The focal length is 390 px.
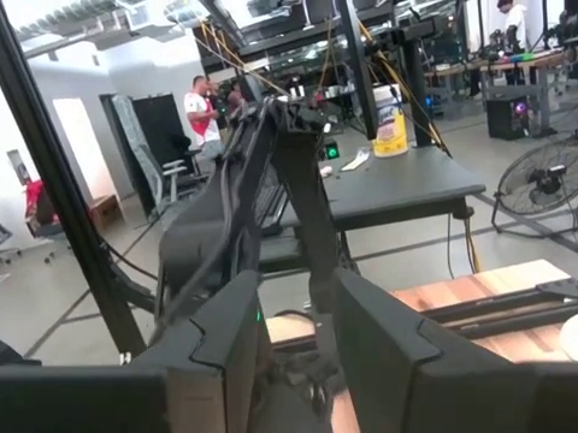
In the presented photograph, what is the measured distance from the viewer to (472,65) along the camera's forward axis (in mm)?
5279

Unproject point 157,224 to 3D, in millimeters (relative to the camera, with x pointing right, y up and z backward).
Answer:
(-1612, -96, -4646)

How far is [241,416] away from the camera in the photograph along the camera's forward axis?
0.071 m

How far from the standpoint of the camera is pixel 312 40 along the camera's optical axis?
192.86 inches

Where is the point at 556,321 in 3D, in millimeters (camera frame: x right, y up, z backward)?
(413, -163, -630)

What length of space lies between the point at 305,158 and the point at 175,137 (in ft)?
15.363

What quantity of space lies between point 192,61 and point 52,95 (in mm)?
1788

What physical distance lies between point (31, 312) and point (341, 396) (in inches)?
143.11

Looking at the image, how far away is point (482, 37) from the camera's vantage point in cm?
517.6

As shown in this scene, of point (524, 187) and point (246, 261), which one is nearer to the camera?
point (246, 261)

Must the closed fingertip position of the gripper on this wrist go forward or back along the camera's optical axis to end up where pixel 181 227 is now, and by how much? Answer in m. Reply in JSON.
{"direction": "forward", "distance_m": 0.206}

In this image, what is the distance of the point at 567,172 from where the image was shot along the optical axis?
249.3 cm

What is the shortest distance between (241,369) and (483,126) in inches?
243.36

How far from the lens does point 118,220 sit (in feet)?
16.587

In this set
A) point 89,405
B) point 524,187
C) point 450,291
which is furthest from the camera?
point 524,187

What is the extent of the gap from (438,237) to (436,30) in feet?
6.662

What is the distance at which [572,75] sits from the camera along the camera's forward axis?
4.326 m

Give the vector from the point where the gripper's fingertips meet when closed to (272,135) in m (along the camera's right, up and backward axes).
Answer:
(-0.021, 0.107, -0.314)

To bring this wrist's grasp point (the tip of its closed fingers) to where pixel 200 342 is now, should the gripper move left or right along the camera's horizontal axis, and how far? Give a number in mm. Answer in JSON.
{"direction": "left", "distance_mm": 17}

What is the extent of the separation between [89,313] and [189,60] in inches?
138.00

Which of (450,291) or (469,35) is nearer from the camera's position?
(450,291)

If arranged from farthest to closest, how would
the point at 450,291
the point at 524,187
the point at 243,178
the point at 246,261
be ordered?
the point at 524,187
the point at 450,291
the point at 243,178
the point at 246,261

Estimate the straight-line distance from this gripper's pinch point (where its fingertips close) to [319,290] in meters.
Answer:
0.514

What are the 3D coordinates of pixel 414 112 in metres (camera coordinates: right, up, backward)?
(0.395, 0.329, -1.266)

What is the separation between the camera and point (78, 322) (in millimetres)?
2896

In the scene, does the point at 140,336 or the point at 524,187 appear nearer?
the point at 140,336

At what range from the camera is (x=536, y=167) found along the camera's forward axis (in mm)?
2571
